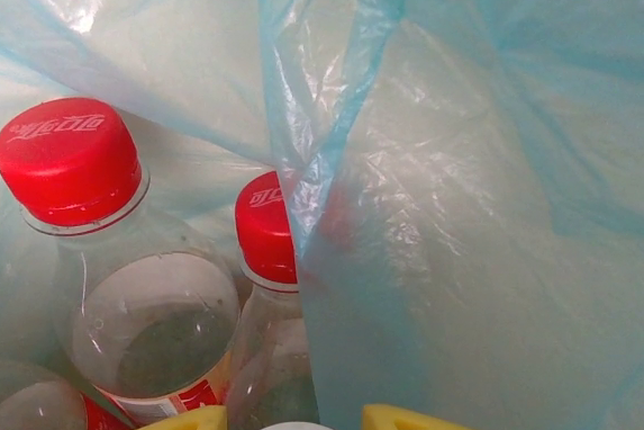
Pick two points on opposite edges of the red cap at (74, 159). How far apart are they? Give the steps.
Physical size ≈ 3.1 cm
Endpoints: (11, 191), (128, 132)
Apparent size = √((128 − 11)² + (191 − 132)²) = 131 px
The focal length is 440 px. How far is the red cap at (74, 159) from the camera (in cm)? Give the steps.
Depth = focal length × physical size / apparent size = 440 × 3.1 / 131 = 10.4 cm
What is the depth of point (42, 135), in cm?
10.7
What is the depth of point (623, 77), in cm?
26.4
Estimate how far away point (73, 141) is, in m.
0.11
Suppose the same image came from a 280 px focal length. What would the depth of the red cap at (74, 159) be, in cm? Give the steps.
Depth = focal length × physical size / apparent size = 280 × 3.1 / 131 = 6.6 cm
